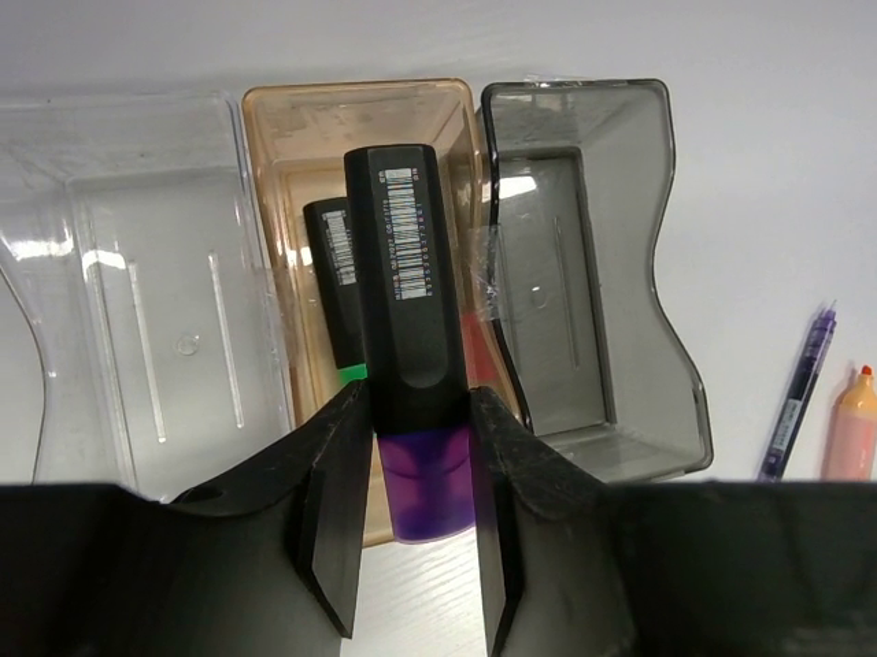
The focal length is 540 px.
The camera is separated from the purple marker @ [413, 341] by 13.4 cm.
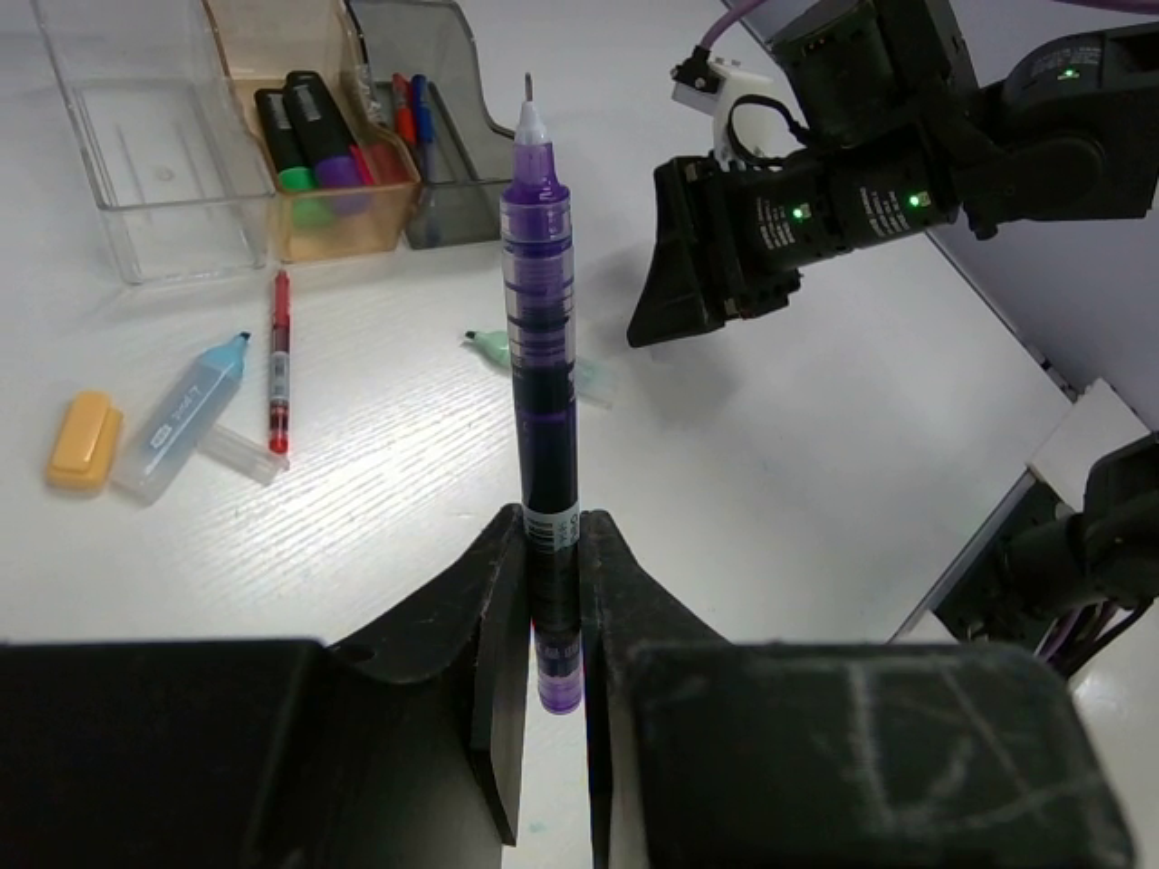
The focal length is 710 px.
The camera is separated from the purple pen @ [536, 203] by 8.9 cm.
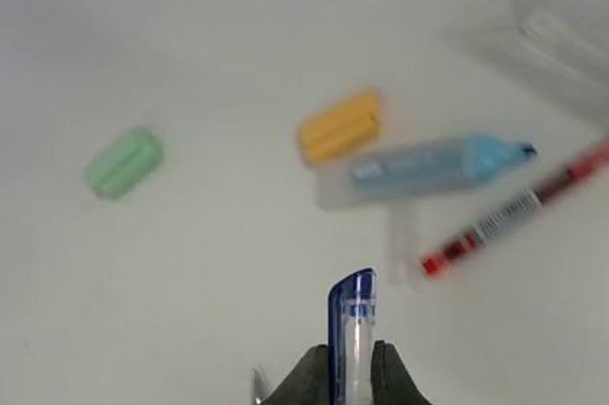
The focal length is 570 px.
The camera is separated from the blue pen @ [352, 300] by 15.7 cm.
